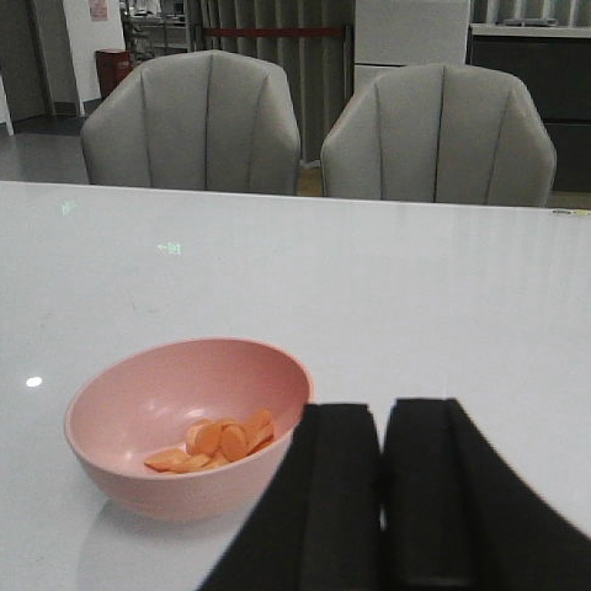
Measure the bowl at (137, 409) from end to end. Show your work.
Real size ~ 13.1 cm
Edges: (83, 465), (313, 388)
Size in the image = sqrt((313 - 83)**2 + (465 - 388)**2) = 243 px
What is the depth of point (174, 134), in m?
1.39
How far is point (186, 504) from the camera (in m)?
0.30
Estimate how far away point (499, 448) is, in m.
0.40
